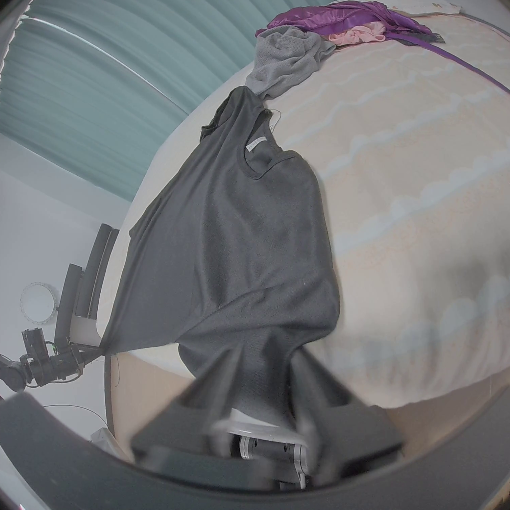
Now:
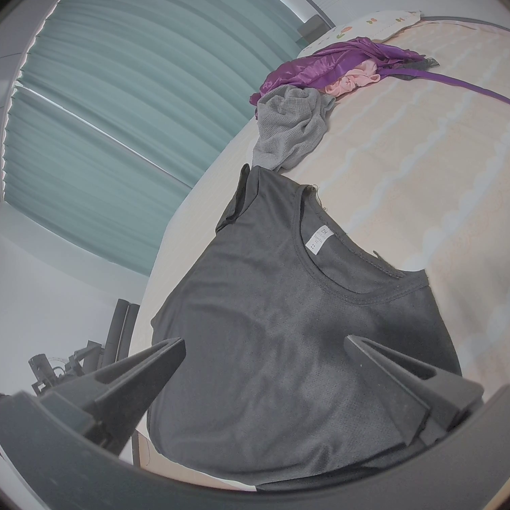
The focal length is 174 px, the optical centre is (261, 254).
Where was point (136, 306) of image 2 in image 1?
[117, 231]
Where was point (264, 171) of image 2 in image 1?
[247, 92]
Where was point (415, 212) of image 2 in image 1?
[352, 127]
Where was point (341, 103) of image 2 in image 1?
[340, 51]
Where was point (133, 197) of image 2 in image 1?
[126, 119]
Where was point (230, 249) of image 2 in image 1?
[206, 158]
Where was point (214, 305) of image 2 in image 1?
[184, 202]
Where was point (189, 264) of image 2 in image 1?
[171, 177]
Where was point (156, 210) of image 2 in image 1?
[149, 135]
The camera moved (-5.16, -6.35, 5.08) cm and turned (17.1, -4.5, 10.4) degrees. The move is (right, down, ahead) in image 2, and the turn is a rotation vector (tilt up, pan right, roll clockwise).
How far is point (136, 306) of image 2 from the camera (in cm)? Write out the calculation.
Match in image 1: (117, 231)
Lens distortion: too large to triangulate
Depth by eye ~ 194.9 cm
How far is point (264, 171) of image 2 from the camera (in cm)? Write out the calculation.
Match in image 1: (247, 92)
Lens distortion: too large to triangulate
Depth by eye ~ 30.9 cm
